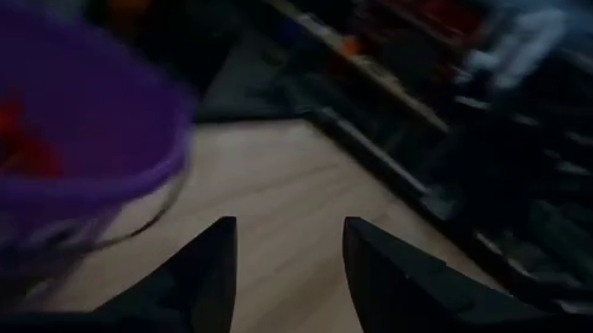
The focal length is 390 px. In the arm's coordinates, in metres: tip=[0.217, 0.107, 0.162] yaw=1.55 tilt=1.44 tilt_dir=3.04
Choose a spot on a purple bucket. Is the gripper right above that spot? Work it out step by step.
Purple bucket: pixel (100, 124)
Where the gripper would land: below the picture
Offset right in the picture ≈ -0.082 m
Offset up in the picture ≈ 0.140 m
Picture right, in the arm's axes = (cos(yaw), sin(yaw)) = (cos(1.55), sin(1.55)) = (0.021, 1.000)
Picture up, in the arm's axes = (-sin(yaw), cos(yaw)) = (-1.000, 0.021)
Move = offset right * picture right + offset up * picture up = -0.082 * (0.021, 1.000) + 0.140 * (-1.000, 0.021) = (-0.142, -0.079) m
New position = tip + move = (0.217, 0.107) + (-0.142, -0.079) = (0.075, 0.028) m
Distance to move = sqrt((-0.142)^2 + (-0.079)^2) = 0.162 m
Lined up (within 0.02 m)? 0.162 >= 0.02, so no
